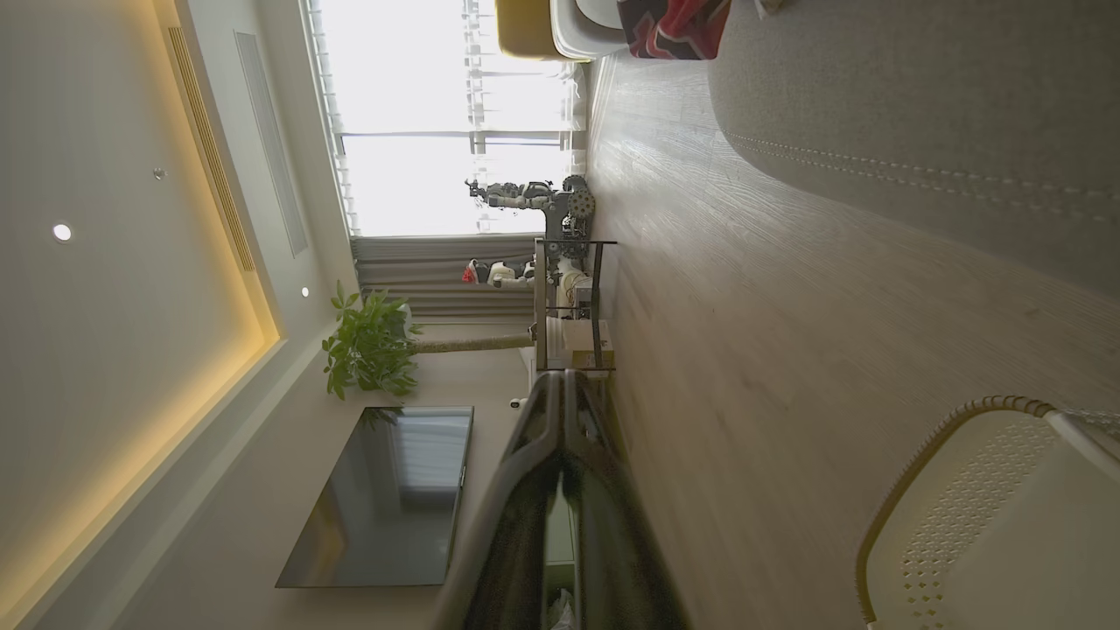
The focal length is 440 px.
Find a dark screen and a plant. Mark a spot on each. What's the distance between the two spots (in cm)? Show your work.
Dark screen: at (385, 498), depth ≈ 255.1 cm
Plant: at (373, 346), depth ≈ 378.1 cm
Offset across the image ≈ 99.8 cm
Depth offset = 378.1 - 255.1 = 123.0 cm
Total distance = √(offset across the image² + depth offset²) = √(99.8² + 123.0²) = 158.4 cm
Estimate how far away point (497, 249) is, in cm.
414.0
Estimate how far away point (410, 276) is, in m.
4.305
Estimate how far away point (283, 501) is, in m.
2.738
